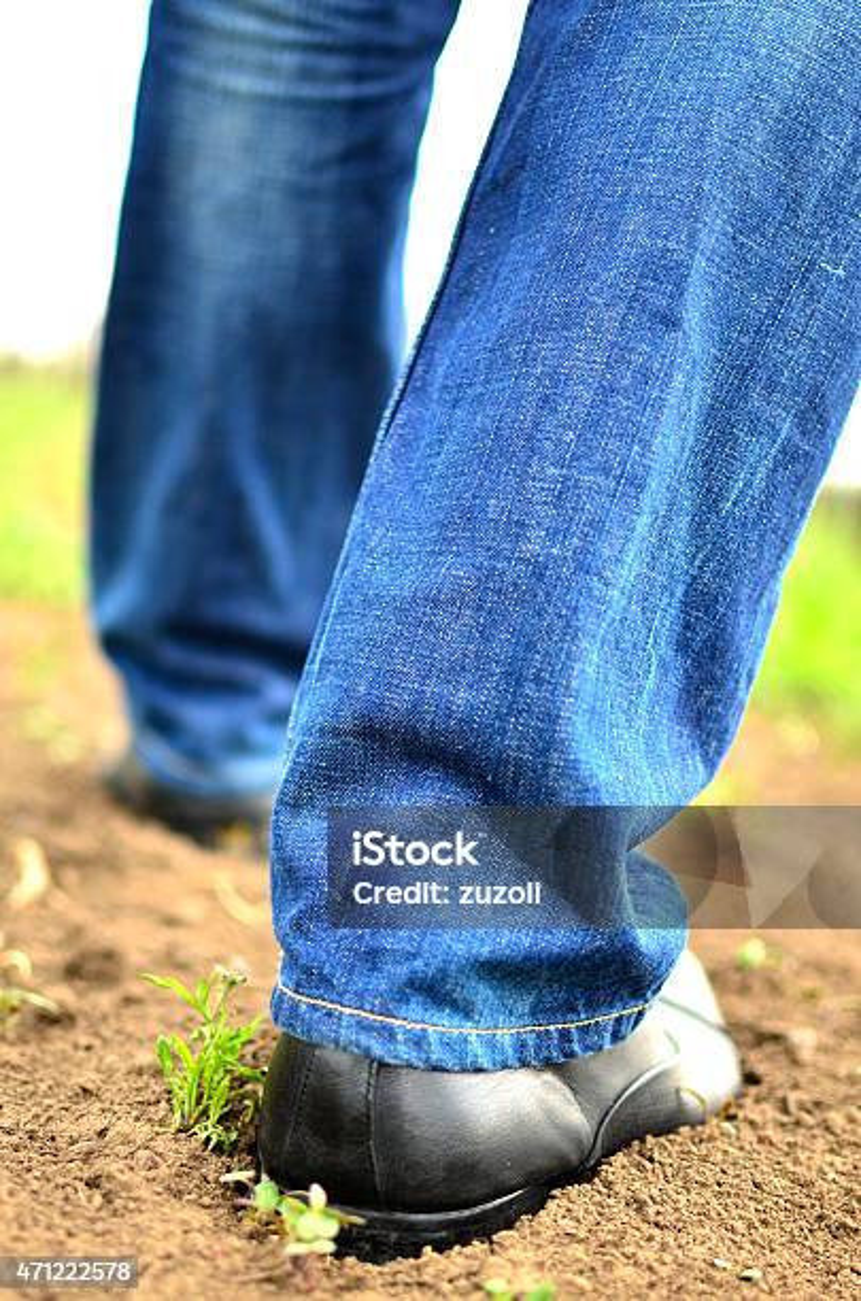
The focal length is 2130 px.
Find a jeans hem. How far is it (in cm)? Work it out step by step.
Position in the image: (451, 1038)
Opposite edges: (277, 1025), (626, 1038)
Size in the image = √((626 - 277)² + (1038 - 1025)²) = 349 px
Real size ≈ 14.0 cm
Distance = focal length · real size / size in the image = 2130 · 14.0 / 349 = 85.4 cm
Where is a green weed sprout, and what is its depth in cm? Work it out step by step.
Position in the image: (209, 1061)
Opposite edges: (200, 981), (222, 1151)
Size in the image = √((222 - 200)² + (1151 - 981)²) = 171 px
Real size ≈ 7.5 cm
Distance = focal length · real size / size in the image = 2130 · 7.5 / 171 = 93.4 cm
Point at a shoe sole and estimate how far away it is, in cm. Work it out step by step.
Position in the image: (521, 1202)
Opposite edges: (343, 1253), (734, 1091)
Size in the image = √((734 - 343)² + (1253 - 1091)²) = 423 px
Real size ≈ 17.3 cm
Distance = focal length · real size / size in the image = 2130 · 17.3 / 423 = 87.1 cm
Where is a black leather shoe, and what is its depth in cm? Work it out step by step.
Position in the image: (483, 1123)
Opposite edges: (271, 1174), (734, 1063)
Size in the image = √((734 - 271)² + (1174 - 1063)²) = 476 px
Real size ≈ 19.4 cm
Distance = focal length · real size / size in the image = 2130 · 19.4 / 476 = 86.8 cm
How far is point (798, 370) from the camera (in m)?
0.877
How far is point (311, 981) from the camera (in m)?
0.860
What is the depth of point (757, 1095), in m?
1.028
